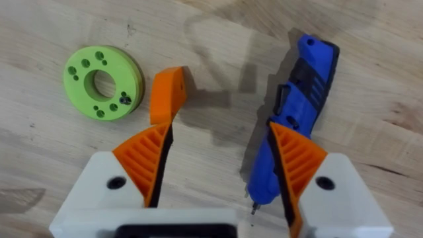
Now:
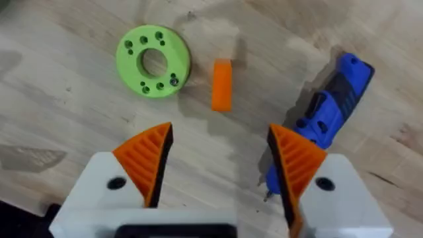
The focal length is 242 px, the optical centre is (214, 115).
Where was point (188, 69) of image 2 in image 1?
[140, 84]
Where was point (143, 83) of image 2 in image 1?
[96, 107]
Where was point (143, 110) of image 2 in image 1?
[107, 134]
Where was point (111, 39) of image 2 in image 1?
[59, 68]
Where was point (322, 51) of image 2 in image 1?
[279, 38]
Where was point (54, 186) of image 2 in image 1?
[41, 223]
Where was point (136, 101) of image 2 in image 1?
[97, 127]
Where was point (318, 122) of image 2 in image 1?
[287, 118]
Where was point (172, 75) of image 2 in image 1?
[123, 93]
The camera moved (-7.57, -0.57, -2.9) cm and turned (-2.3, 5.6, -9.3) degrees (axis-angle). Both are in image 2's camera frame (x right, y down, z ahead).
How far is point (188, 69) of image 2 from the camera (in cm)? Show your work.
Same point in image 1: (140, 84)
Lens distortion: small
Corrected for the turn = (140, 84) rotated by (2.3, -5.6, 9.3) degrees = (120, 59)
Parallax in x = 120 - 188 = -68 px
Pixels from centre = 120 - 214 = -94 px
Depth = (focal length * move right - pixels from centre * move ahead) / parallax = (242 * (-7.57) - (-94) * (-2.9)) / (-68) = (-1831.94 - 272.6) / (-68) = -2104.54 / (-68) = 30.9 cm
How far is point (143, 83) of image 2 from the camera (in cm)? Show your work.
Same point in image 1: (96, 107)
Lens distortion: small
Corrected for the turn = (96, 107) rotated by (2.3, -5.6, 9.3) degrees = (69, 74)
Parallax in x = 69 - 143 = -74 px
Pixels from centre = 69 - 214 = -145 px
Depth = (focal length * move right - pixels from centre * move ahead) / parallax = (242 * (-7.57) - (-145) * (-2.9)) / (-74) = (-1831.94 - 420.5) / (-74) = -2252.44 / (-74) = 30.4 cm
